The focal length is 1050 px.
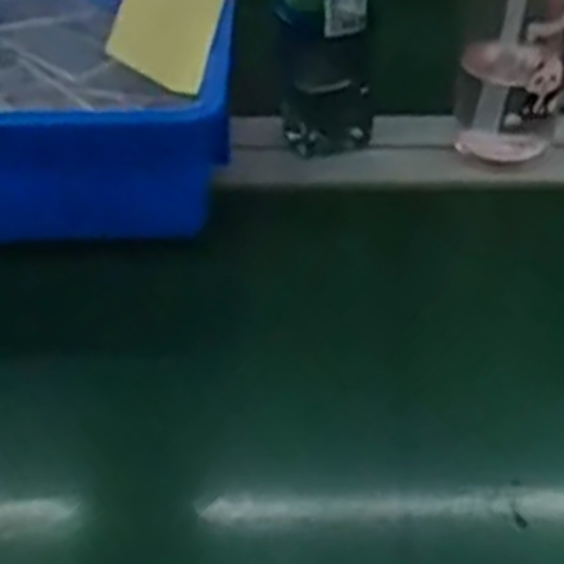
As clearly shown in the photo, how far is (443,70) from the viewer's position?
0.740 meters

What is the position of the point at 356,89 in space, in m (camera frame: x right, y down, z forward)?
(0.050, -0.129, 0.695)

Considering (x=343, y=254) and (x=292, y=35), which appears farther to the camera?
(x=343, y=254)

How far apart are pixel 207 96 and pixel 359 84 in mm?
125

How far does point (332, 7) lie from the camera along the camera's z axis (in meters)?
0.653

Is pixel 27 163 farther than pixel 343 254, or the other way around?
pixel 343 254

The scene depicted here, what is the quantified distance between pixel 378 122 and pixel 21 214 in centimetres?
27.7

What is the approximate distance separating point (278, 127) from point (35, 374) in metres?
0.239

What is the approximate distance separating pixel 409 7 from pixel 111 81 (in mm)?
213

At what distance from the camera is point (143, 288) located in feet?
2.321

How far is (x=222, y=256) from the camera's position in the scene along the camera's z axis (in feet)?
2.409

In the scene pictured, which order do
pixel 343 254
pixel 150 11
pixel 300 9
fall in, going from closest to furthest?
pixel 300 9 < pixel 150 11 < pixel 343 254

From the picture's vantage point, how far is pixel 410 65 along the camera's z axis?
2.359 feet

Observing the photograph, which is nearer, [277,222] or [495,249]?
[277,222]

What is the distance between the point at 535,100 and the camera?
660 millimetres

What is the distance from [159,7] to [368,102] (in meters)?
0.167

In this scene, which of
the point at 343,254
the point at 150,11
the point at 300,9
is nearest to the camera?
the point at 300,9

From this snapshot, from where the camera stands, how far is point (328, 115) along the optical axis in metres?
0.708

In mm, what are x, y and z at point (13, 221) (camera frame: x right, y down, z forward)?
(-203, -46, 804)

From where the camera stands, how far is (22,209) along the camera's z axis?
780 mm

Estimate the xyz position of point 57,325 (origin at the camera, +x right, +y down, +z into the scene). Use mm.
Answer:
(-150, 29, 717)

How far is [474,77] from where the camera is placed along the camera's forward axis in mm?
703

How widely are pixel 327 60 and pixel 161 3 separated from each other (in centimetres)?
14.2
